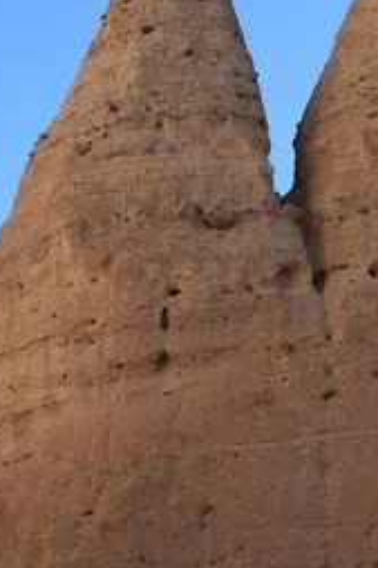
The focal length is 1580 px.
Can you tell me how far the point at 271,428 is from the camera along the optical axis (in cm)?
818

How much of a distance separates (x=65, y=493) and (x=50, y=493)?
0.10 metres

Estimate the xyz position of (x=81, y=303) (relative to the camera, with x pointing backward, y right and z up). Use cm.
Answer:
(-850, -57, -10)

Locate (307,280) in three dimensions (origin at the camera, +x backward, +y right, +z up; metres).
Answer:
(-8.60, 0.64, 0.02)

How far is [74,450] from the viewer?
27.1 ft

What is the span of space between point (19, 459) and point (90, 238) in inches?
48.6

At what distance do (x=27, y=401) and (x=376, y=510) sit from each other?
197 cm

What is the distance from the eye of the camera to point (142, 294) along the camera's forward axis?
840 centimetres

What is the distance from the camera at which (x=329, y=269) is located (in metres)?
8.79

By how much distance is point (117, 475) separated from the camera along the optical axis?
8095mm

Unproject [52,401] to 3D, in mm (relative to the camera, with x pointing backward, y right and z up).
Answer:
(-8480, -720, -618)

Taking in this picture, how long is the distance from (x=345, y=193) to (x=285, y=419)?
4.99 ft

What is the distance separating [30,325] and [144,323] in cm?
75

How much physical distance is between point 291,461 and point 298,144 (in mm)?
2368

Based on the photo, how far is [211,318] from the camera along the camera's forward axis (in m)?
8.35

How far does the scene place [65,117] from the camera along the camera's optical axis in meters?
9.40

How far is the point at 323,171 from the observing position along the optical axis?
9269mm

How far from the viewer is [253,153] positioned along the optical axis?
894 centimetres
